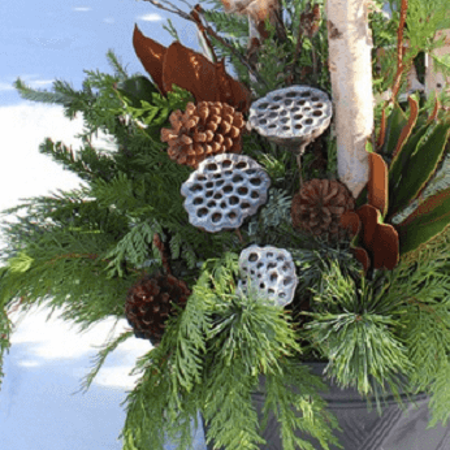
depth at the copper-colored leaf near (189,72) ... 1.79 meters.
grip width for the dried lotus seed pod near (224,191) ... 0.11 meters.
the copper-colored leaf near (189,72) width, estimated ... 0.05 meters.
Euclidean distance the dried lotus seed pod near (224,191) to the copper-colored leaf near (189,72) ... 0.19 meters.
sensor-to-dried lotus seed pod near (224,191) distance ... 1.68 meters.
the large pine cone near (203,132) span ... 0.10 meters.
